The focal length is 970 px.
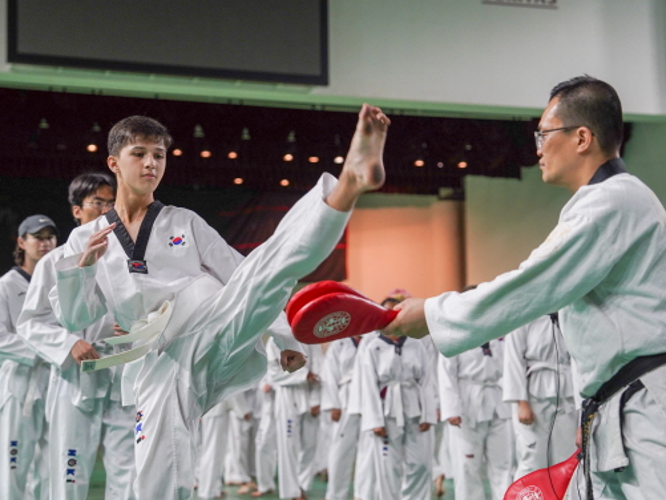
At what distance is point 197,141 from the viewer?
10679mm

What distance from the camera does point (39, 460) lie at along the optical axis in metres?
5.34

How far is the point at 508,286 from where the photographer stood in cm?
233

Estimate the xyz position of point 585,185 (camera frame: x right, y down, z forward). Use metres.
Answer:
(0.65, -0.17, 2.52)

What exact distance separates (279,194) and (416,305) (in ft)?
35.3

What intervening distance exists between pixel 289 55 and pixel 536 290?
606cm

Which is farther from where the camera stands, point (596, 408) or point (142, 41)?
point (142, 41)

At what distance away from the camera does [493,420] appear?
703 cm

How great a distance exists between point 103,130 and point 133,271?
7.03 metres

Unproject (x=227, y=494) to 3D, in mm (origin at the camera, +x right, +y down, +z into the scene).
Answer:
(-1041, 2418, 9580)

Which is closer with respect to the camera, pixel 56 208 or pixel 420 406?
pixel 420 406

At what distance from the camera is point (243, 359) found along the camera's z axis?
341 centimetres

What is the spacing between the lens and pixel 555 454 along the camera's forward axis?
6302 mm

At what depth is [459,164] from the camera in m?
11.7

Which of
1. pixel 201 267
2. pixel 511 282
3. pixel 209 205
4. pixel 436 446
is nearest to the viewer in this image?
pixel 511 282

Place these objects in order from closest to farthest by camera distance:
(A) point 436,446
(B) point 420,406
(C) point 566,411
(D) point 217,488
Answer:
1. (C) point 566,411
2. (B) point 420,406
3. (D) point 217,488
4. (A) point 436,446

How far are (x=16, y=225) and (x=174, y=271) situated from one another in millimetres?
9701

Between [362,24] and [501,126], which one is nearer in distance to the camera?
[362,24]

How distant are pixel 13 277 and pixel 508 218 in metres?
9.30

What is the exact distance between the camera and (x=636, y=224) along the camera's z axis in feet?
7.63

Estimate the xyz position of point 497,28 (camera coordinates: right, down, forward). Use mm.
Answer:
(1509, -2026, 8893)

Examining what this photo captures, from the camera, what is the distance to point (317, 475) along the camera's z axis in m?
11.9

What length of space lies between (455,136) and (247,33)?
3837mm
